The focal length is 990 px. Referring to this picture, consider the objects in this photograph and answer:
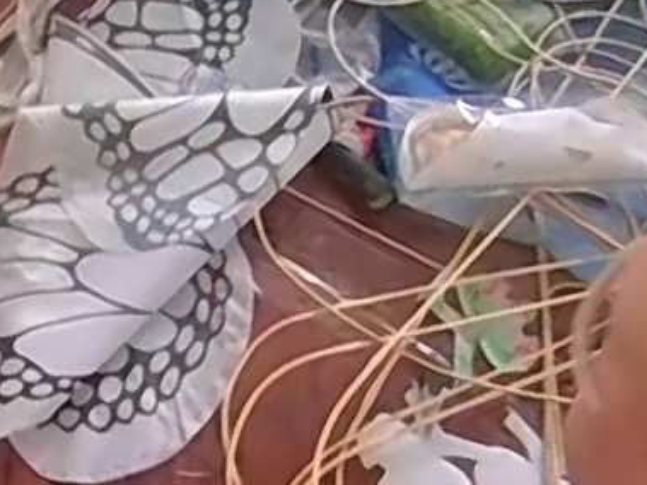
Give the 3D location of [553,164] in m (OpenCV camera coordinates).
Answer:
(0.166, -0.056, 0.731)

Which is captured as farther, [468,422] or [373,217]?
[373,217]

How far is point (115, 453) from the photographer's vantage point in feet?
2.05

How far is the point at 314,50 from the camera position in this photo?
2.724ft

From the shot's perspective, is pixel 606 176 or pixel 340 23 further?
pixel 340 23

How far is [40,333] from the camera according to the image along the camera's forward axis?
0.66 meters

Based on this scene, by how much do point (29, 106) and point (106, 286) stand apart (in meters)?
0.18

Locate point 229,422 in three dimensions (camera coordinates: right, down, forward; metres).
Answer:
(-0.062, 0.118, 0.649)

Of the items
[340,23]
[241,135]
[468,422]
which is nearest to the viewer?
[468,422]

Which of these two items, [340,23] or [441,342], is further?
[340,23]

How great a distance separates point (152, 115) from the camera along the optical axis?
2.446 ft

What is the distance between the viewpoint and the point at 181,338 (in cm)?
68.4

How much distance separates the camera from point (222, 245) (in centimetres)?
71.2

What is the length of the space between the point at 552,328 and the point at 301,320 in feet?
0.58

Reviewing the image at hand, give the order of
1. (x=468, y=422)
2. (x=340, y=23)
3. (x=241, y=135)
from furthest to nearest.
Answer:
(x=340, y=23) → (x=241, y=135) → (x=468, y=422)

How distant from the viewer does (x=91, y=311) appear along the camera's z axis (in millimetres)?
671

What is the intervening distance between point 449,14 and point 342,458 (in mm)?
399

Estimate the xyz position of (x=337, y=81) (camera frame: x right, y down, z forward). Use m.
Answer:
(0.011, -0.136, 0.835)

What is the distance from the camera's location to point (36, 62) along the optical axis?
2.623ft

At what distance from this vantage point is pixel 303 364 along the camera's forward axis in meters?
0.68

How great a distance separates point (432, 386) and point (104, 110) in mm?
317

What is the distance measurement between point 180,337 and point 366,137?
22.1 centimetres

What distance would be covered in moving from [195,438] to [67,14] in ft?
1.30
